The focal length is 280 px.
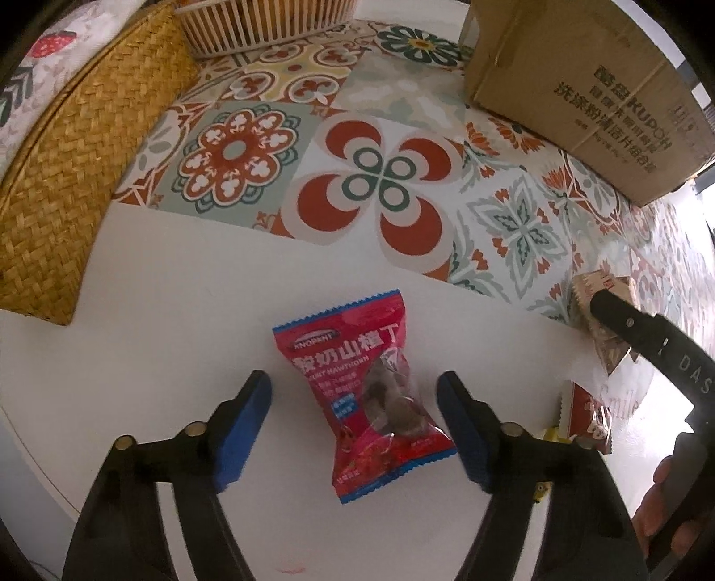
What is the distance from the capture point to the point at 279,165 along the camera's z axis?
139mm

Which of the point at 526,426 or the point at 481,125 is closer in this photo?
the point at 526,426

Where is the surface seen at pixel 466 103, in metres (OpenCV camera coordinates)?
(0.088, -0.157, 0.159)

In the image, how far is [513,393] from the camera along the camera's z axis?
0.410 ft

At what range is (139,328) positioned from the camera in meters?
0.119

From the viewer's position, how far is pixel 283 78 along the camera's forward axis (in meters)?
0.154

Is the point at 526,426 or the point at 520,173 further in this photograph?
the point at 520,173

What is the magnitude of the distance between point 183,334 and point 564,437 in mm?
217

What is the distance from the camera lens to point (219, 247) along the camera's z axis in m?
0.129

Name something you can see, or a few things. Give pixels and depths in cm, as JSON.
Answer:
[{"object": "red snack packet", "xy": [367, 402], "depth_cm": 9.7}]

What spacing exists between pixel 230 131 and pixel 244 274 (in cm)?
10.4

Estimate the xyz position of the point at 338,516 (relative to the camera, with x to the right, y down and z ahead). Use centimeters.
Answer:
(-0.8, 10.8, 11.0)

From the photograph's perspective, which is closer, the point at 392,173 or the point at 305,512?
the point at 305,512

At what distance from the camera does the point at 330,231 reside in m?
0.133

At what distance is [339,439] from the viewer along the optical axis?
9.6 centimetres

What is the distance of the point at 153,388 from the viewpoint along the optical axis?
0.114 m

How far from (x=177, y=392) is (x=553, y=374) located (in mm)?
210

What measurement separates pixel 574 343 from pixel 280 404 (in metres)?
0.176
